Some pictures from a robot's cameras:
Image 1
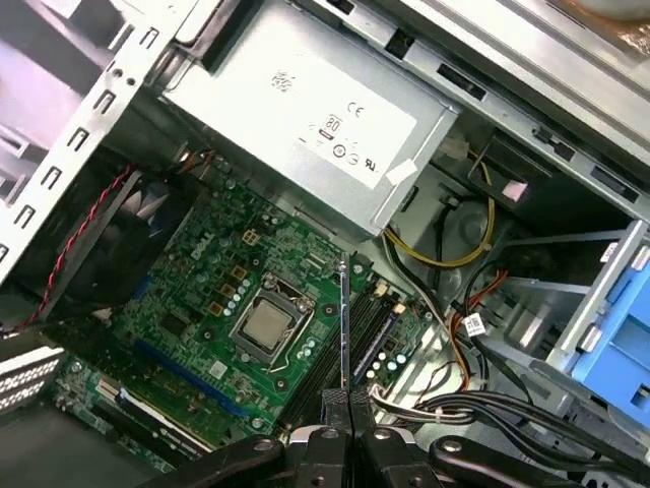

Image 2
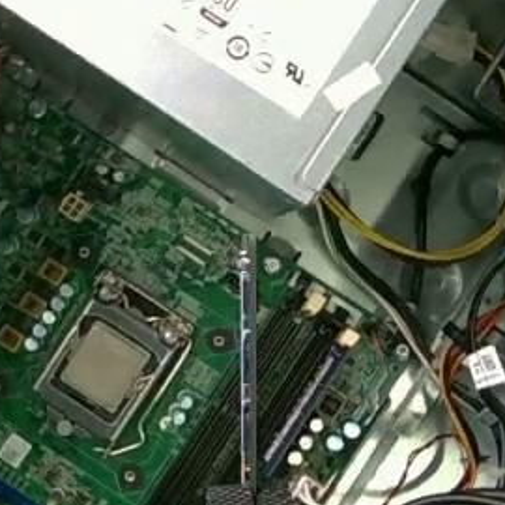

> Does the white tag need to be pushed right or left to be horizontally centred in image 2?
left
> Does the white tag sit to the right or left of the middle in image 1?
right
